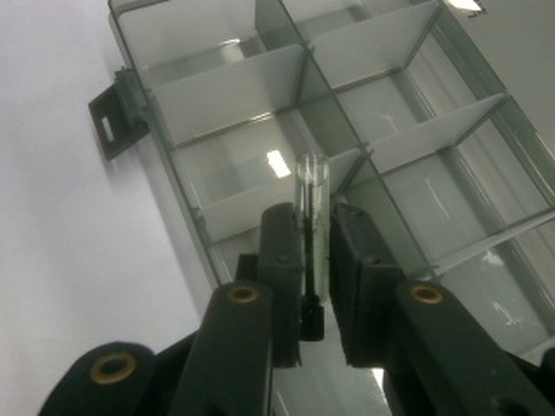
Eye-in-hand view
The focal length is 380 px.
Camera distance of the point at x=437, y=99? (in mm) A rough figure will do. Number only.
191
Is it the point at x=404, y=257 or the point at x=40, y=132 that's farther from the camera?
point at x=40, y=132
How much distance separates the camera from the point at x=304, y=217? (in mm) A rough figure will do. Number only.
90
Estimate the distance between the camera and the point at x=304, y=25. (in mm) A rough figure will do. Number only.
200
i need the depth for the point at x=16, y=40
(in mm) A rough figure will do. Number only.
184
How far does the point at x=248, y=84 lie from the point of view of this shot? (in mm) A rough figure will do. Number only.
153
